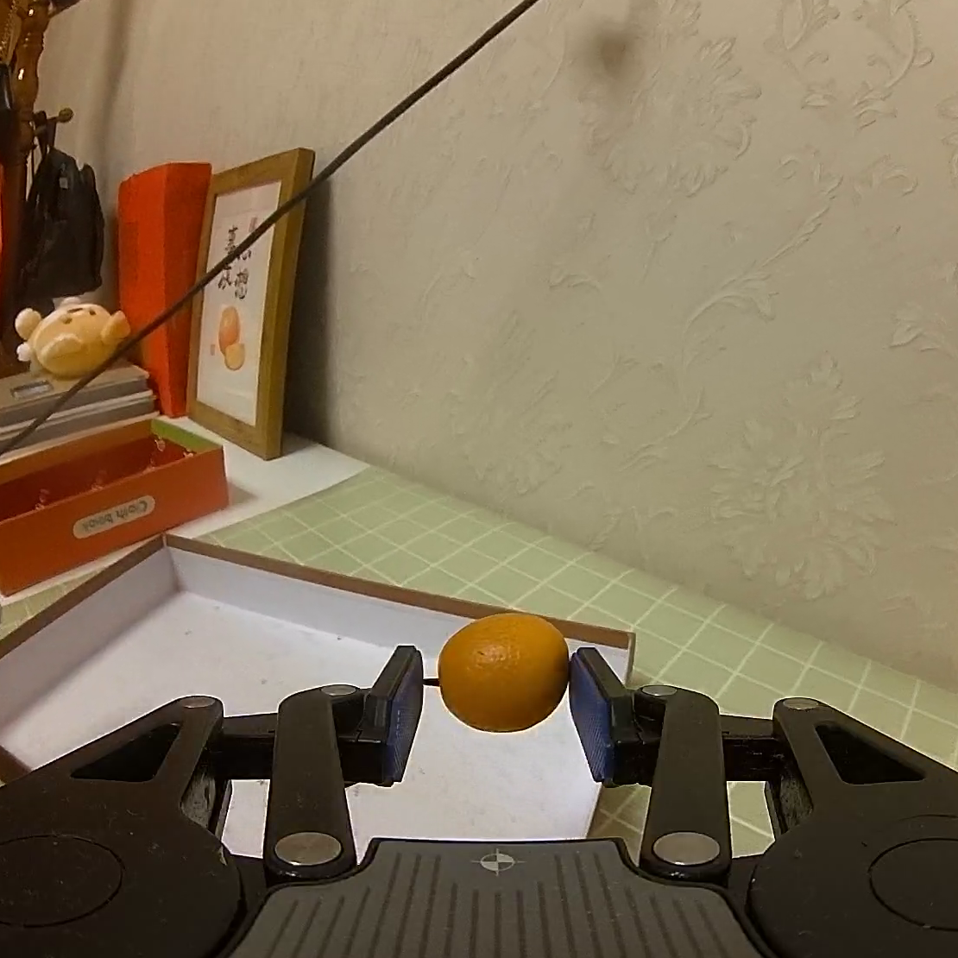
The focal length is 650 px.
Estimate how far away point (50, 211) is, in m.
0.961
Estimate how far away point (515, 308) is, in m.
0.526
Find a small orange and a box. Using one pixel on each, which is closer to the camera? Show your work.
Small orange: at (505, 668), depth ≈ 12.8 cm
Box: at (54, 508), depth ≈ 42.8 cm
Depths: 12.8 < 42.8
Answer: small orange
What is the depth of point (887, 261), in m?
0.323
